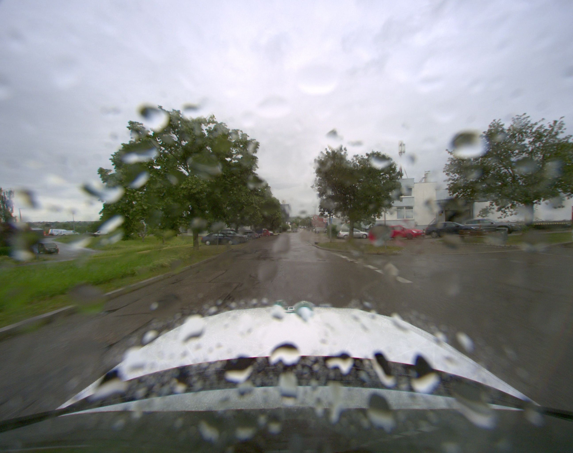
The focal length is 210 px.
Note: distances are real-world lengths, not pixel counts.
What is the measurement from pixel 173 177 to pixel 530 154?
65.8 ft

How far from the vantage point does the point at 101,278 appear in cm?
608

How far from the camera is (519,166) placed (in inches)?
523

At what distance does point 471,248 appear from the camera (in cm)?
1107

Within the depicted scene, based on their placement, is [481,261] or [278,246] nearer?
[481,261]

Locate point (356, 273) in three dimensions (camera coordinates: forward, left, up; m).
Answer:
(6.76, -2.08, -1.50)

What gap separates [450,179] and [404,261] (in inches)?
392

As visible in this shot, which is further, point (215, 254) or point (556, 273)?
point (215, 254)

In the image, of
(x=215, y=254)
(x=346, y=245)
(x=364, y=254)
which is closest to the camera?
(x=364, y=254)

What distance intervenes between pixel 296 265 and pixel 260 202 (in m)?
20.0

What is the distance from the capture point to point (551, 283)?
5141mm

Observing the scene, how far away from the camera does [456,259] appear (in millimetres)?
8846

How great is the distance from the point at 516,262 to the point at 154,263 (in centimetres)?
1303

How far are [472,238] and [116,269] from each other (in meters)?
19.2

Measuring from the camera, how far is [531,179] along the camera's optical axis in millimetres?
12736

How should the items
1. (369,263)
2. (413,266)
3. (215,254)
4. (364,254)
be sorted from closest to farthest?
(413,266), (369,263), (364,254), (215,254)

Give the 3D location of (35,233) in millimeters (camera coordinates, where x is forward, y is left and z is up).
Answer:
(35911, 42712, -1430)

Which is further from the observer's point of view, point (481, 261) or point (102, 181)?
point (102, 181)

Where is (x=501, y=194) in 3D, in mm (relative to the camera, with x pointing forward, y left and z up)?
(12984, -12804, 1830)

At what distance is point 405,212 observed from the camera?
31.9 metres

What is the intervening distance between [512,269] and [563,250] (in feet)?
17.5

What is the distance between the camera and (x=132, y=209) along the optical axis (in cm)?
1183

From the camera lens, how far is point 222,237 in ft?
79.0
